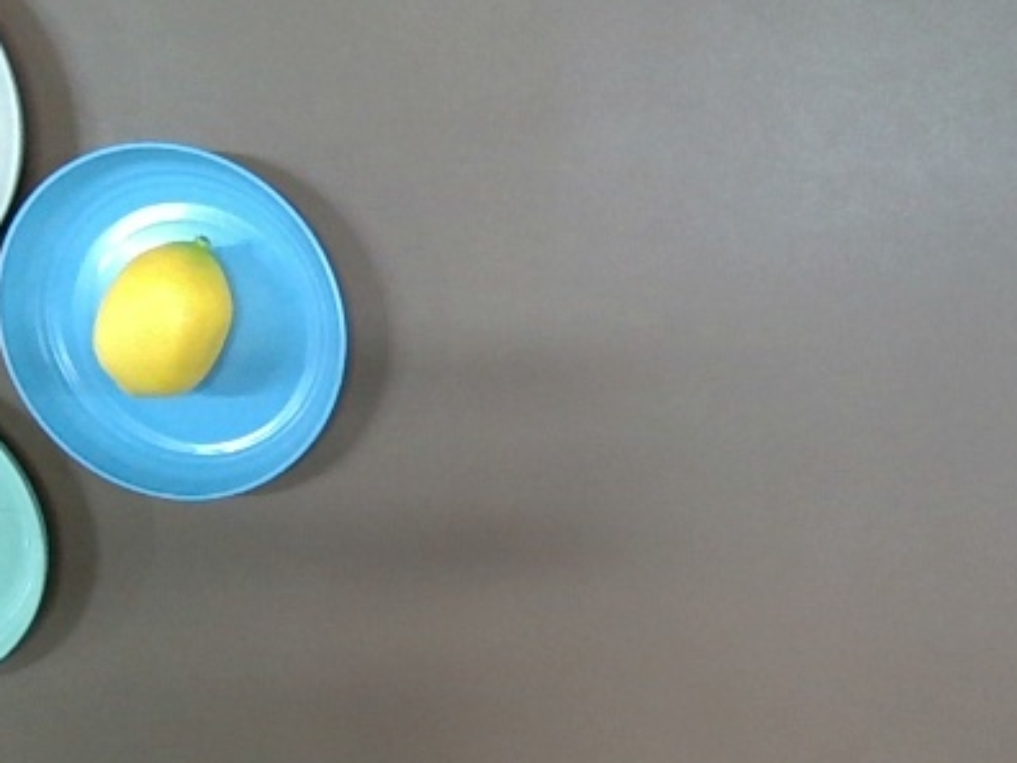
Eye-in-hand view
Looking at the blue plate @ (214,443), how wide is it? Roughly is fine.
20 cm.

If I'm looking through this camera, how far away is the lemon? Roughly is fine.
51 cm.

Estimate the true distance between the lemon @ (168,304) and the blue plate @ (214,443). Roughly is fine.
10 cm.

